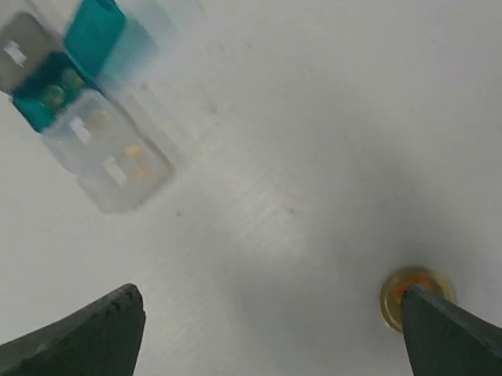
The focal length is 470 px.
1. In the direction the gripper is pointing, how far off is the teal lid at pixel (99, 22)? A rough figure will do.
approx. 6in
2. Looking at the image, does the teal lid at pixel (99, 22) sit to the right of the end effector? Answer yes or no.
no
